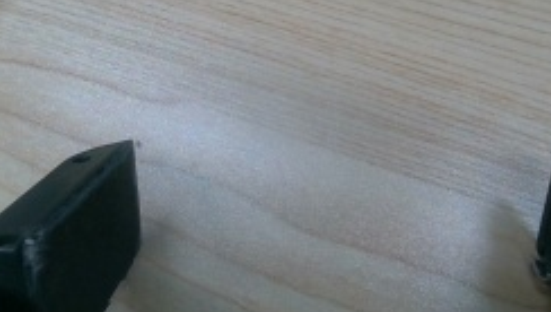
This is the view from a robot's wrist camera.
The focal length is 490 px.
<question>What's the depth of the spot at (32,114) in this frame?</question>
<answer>11.7cm</answer>
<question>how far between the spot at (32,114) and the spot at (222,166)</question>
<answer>4.8cm</answer>
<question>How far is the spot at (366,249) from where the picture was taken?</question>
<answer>10.0cm</answer>
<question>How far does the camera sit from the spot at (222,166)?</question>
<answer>10.9cm</answer>
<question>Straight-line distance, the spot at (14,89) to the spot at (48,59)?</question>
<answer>1.1cm</answer>
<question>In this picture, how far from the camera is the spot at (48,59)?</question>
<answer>12.4cm</answer>
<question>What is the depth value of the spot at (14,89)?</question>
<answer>12.0cm</answer>
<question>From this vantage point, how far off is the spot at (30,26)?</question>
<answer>12.9cm</answer>
